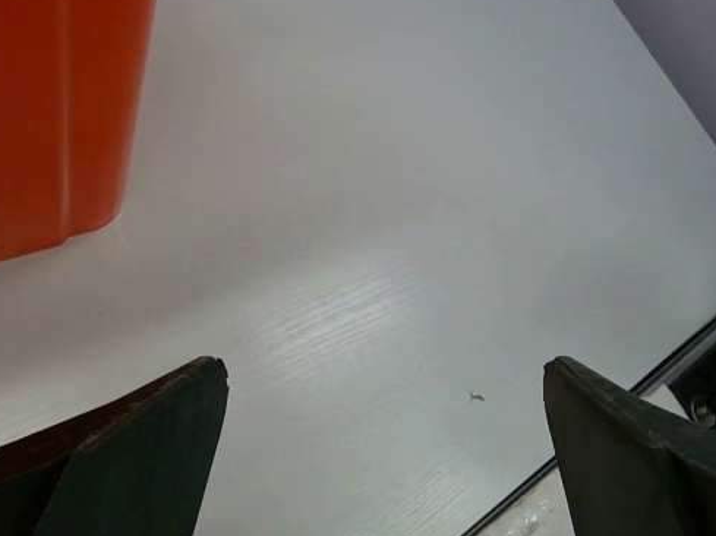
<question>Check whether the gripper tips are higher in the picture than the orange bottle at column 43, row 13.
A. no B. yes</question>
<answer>A. no</answer>
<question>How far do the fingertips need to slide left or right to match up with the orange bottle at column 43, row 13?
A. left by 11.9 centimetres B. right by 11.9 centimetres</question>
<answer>A. left by 11.9 centimetres</answer>
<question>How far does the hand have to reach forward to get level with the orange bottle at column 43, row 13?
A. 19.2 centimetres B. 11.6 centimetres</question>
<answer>B. 11.6 centimetres</answer>
